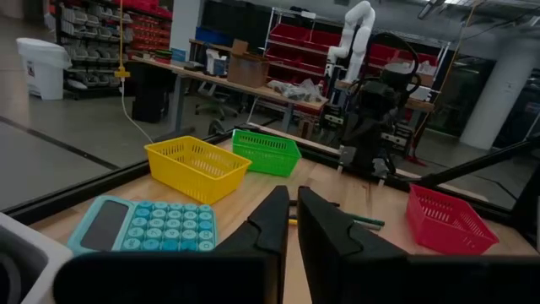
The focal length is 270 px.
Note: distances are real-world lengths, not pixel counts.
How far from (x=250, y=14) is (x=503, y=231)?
4763 mm

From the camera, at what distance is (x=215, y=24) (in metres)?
4.693

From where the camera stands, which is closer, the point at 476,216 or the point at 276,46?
the point at 476,216

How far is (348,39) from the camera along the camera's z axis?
224.3 cm

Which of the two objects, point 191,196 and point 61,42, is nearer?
point 191,196

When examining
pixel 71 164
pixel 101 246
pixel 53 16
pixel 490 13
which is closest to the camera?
pixel 101 246

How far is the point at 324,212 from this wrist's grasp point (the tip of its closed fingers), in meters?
0.029

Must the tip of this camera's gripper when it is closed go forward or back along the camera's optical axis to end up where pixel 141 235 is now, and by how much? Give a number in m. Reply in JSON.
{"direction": "forward", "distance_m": 0.193}

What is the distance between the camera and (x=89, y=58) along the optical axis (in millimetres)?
3601

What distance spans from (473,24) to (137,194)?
226.23 inches

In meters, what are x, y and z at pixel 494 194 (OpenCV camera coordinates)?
(2.780, 0.499, 3.366)

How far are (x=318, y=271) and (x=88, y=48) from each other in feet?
14.979

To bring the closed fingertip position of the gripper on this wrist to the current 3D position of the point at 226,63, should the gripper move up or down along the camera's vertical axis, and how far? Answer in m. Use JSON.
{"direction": "up", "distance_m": 0.879}

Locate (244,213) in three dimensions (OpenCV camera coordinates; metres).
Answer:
(-0.044, 0.094, 0.439)

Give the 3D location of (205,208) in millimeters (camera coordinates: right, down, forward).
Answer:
(-92, 75, 381)

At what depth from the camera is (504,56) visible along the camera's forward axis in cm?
452.9

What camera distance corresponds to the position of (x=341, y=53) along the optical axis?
2.290m

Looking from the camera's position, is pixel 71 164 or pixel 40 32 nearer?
pixel 71 164

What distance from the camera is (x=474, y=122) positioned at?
4.902 metres

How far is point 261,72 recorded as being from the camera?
2331 millimetres

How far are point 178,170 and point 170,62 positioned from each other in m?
2.463

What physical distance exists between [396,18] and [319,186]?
16.525 feet

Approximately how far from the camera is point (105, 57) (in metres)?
3.782

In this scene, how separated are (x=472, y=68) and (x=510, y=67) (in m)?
0.506

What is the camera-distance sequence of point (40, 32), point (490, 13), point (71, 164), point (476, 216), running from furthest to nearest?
point (490, 13) > point (40, 32) > point (71, 164) > point (476, 216)

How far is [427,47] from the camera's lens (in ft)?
13.900

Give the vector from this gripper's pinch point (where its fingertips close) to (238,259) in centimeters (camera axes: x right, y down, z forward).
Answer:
(-1.4, -0.5, -7.4)
